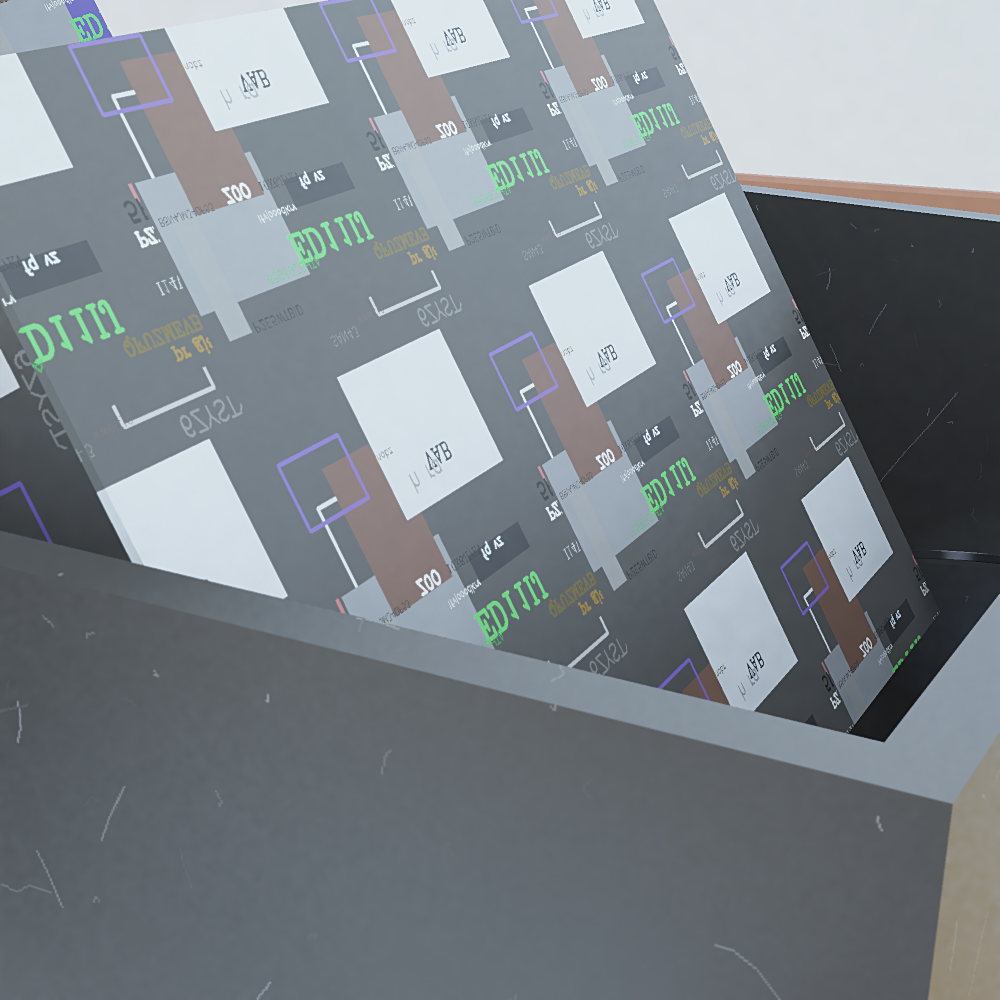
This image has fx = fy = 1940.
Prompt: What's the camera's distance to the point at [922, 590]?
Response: 43.2 centimetres

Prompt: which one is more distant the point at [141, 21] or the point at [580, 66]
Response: The point at [141, 21]

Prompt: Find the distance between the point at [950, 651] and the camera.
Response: 47.7 centimetres

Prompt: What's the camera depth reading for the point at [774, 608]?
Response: 37.2 centimetres

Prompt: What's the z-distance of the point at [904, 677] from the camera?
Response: 48.5 centimetres

